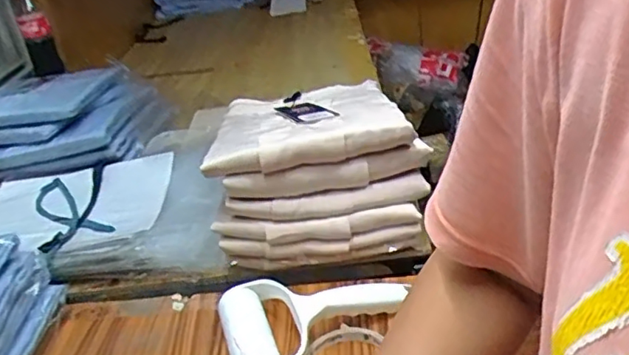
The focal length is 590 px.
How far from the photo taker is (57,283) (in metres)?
0.62

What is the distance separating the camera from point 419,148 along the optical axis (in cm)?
59.6

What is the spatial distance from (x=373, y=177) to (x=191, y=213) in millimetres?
226

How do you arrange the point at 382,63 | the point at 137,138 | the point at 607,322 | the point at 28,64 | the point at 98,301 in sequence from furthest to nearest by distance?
the point at 382,63 > the point at 28,64 > the point at 137,138 > the point at 98,301 > the point at 607,322

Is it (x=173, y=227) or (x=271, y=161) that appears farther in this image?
(x=173, y=227)

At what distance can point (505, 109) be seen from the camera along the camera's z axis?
0.29 m

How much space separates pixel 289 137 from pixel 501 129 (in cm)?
31.3

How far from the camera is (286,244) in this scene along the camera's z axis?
603 mm

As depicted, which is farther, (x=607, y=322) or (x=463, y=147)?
(x=463, y=147)

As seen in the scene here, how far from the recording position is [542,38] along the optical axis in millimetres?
240

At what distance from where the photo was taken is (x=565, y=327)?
22.3 centimetres

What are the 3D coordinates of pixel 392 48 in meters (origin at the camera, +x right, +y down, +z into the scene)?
(0.258, -0.427, 1.952)

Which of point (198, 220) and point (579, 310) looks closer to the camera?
point (579, 310)

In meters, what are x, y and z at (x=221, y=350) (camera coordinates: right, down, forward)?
(-0.088, 0.165, 0.563)

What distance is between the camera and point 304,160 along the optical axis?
0.57 m

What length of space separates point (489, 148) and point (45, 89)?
77.9 centimetres

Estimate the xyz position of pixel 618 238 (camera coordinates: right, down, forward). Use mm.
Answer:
(102, 20, 197)

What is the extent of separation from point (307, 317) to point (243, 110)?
1.120ft

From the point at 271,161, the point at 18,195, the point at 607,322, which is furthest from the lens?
the point at 18,195

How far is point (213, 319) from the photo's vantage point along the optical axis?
606 mm

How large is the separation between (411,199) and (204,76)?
0.79 meters

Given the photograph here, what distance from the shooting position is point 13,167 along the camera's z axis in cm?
84.4

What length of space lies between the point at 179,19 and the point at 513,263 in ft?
5.53
